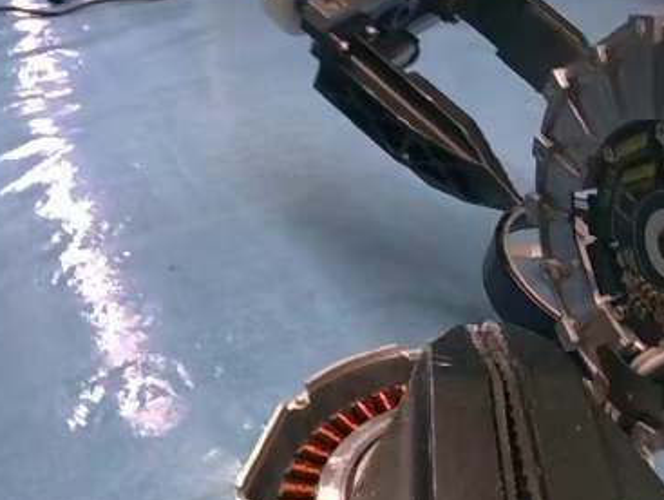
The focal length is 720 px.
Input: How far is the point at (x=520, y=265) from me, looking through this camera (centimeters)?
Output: 20.6 centimeters, roughly.
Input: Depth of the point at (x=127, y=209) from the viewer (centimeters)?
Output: It's about 34.6 centimeters away.
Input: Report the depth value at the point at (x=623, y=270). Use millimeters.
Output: 143 millimeters.
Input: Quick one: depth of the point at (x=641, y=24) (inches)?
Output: About 4.6 inches.
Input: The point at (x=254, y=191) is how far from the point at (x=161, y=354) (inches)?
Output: Just about 4.5 inches.
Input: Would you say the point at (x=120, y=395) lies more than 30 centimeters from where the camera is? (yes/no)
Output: no
